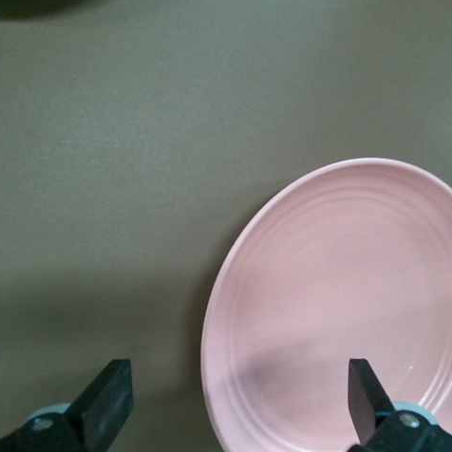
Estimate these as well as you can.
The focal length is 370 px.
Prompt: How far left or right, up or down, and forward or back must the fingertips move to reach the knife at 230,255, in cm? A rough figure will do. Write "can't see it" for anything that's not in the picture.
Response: can't see it

Prompt: From the tips of the fingers, how far is it to the pink plate at 366,281, in cm? A rough figure will do. Write "can't see it" for anything that's not in the picture.
Response: approximately 10 cm

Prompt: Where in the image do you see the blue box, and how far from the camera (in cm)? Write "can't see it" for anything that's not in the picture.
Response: can't see it

